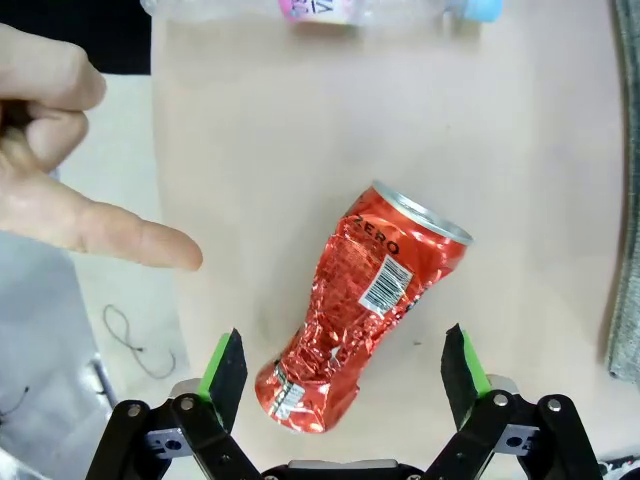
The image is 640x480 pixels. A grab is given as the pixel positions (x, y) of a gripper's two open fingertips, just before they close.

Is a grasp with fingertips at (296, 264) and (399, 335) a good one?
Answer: Yes

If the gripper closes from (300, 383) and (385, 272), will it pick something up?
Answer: No

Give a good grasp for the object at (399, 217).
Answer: [[290, 271], [405, 335]]

